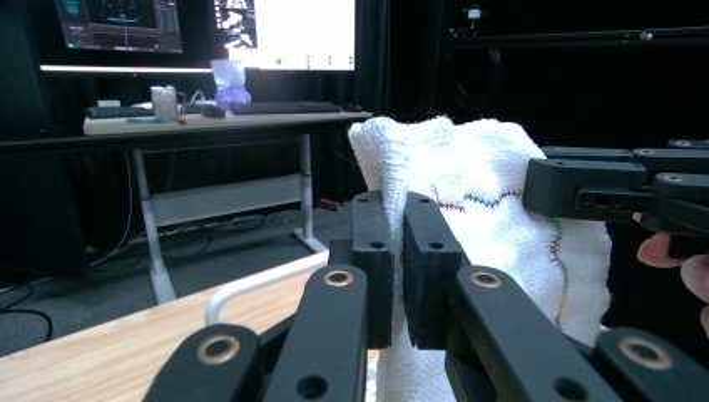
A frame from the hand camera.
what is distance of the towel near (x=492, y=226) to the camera 0.5 feet
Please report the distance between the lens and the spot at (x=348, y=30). 5.4 feet
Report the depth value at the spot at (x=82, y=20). 4.1 feet
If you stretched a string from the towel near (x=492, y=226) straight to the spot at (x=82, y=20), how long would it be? 5.3 feet
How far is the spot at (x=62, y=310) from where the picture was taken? 4.6 feet
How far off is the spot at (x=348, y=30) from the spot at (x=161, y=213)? 3.8 feet
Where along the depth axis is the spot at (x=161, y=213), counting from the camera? 5.2 feet
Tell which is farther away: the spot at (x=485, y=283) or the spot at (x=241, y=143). the spot at (x=241, y=143)
